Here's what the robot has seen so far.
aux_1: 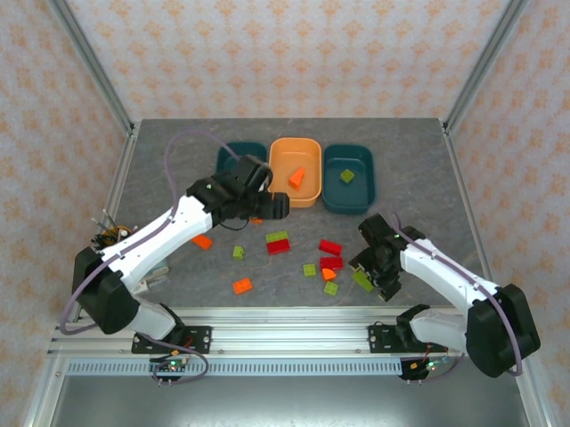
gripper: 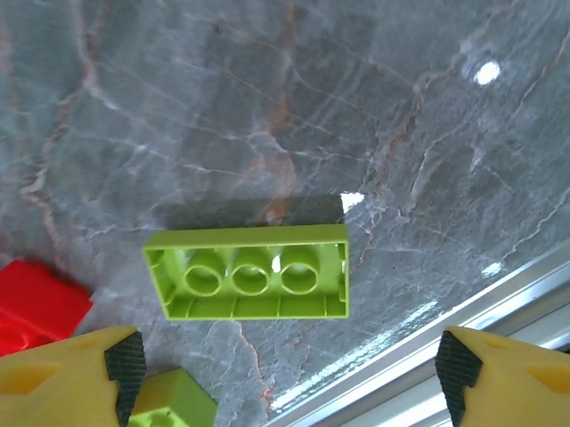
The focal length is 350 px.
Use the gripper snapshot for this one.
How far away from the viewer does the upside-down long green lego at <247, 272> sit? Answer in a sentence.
The depth is 11.8 cm.
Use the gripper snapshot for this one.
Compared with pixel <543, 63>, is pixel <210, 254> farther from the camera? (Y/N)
Y
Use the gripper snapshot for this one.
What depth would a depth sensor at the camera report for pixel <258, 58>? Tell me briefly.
Looks like 9.2 cm.
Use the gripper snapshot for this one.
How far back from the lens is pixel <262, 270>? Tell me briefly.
11.1 cm.
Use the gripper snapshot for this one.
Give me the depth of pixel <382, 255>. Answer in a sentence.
The camera is 12.0 cm from pixel <382, 255>.
